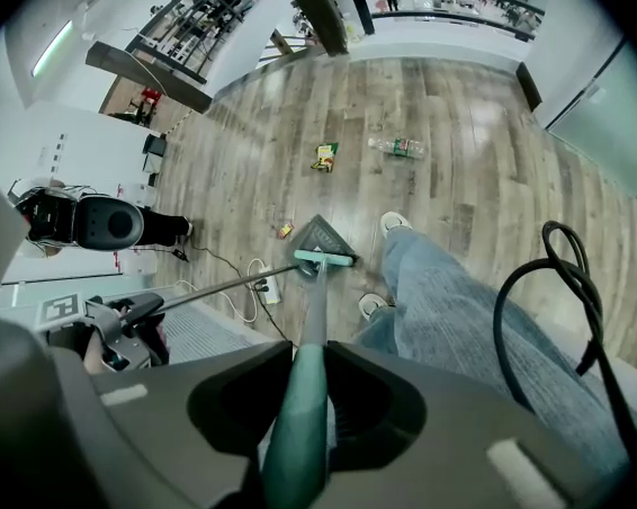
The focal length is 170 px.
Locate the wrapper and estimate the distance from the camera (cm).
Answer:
(324, 157), 79.5 cm

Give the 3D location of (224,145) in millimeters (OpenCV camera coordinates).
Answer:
(-760, -900, 1158)

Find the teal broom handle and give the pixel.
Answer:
(301, 417)

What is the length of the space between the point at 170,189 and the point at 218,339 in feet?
6.201

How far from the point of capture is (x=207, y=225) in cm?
122.9

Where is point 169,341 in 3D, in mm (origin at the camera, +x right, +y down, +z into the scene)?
(-878, 513, 734)

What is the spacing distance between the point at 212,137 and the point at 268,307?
1583mm

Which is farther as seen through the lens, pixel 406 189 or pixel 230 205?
pixel 230 205

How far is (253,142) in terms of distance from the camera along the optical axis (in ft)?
3.360

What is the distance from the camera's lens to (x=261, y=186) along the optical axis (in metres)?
0.992

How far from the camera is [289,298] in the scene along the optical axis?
36.50 inches

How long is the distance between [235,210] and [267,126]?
0.614 m

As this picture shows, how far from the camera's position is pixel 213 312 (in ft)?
3.908

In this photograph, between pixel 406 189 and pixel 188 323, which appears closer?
pixel 406 189

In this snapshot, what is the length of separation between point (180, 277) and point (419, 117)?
7.452 feet

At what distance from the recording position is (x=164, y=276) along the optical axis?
5.460ft

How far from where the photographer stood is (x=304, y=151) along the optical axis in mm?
871

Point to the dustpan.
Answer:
(322, 235)

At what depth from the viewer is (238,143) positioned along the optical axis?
1089mm

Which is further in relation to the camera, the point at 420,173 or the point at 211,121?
the point at 211,121
